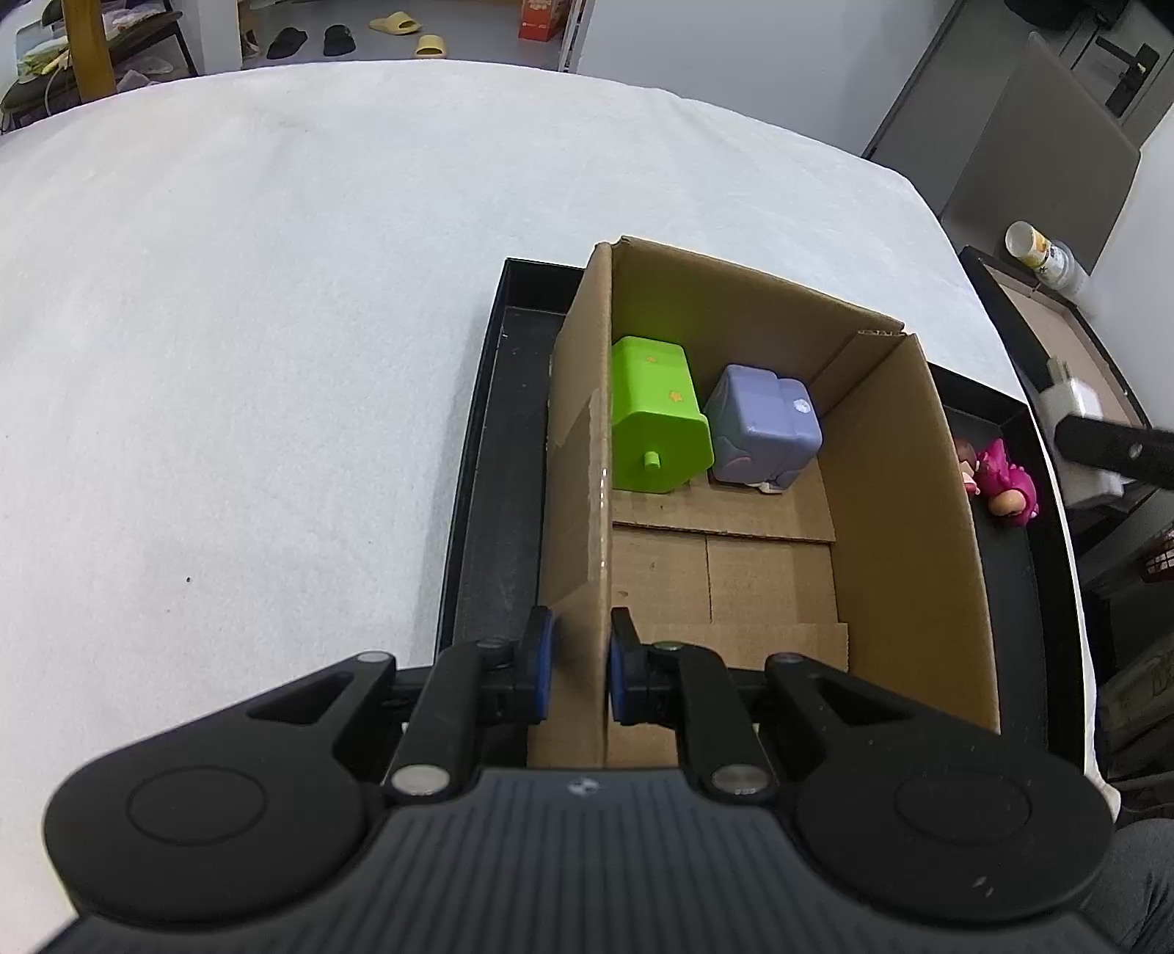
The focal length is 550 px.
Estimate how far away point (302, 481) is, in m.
0.231
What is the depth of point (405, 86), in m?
0.419
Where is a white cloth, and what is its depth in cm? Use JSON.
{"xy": [250, 273], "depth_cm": 28.1}
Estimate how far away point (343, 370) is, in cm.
26.3
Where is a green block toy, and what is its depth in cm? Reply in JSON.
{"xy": [662, 445], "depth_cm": 22.4}
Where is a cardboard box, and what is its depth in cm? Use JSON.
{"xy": [858, 568], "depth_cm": 24.3}
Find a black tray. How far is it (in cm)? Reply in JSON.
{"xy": [495, 538], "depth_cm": 23.8}
